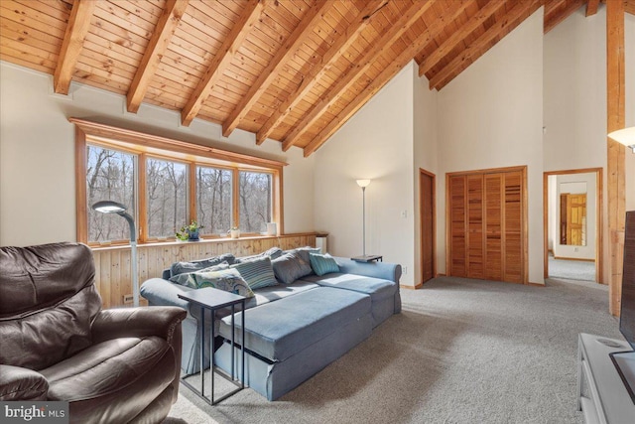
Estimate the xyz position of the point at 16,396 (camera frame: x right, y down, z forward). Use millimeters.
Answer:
(-1097, 672, 1053)

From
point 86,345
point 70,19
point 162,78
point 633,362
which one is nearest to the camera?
point 633,362

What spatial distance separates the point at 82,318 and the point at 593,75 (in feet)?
24.6

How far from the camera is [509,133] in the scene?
5.00 metres

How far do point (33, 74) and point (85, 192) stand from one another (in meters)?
1.14

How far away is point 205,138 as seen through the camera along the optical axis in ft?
13.5

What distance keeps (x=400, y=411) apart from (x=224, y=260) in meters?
2.19

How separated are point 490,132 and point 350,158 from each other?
2.52 metres

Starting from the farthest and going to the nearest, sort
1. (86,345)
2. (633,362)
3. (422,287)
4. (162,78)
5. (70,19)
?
(422,287) → (162,78) → (70,19) → (86,345) → (633,362)

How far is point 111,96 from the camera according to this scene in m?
3.20

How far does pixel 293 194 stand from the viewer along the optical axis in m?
5.46

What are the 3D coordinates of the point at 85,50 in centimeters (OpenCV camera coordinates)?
(-220, -153, 274)

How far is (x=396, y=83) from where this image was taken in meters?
4.78

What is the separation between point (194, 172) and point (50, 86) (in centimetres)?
173

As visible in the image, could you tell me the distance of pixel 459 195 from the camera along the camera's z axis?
18.0 ft

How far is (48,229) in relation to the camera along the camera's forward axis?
108 inches

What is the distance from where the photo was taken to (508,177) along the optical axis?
5.03m

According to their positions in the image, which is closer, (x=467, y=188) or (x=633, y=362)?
(x=633, y=362)

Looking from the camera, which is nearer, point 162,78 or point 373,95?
point 162,78

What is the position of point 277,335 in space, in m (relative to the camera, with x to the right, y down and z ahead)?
(-0.26, 0.81, 1.90)

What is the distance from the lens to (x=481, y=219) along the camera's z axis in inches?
208

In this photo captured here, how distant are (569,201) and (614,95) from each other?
4.98 meters

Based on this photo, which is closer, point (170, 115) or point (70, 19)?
point (70, 19)
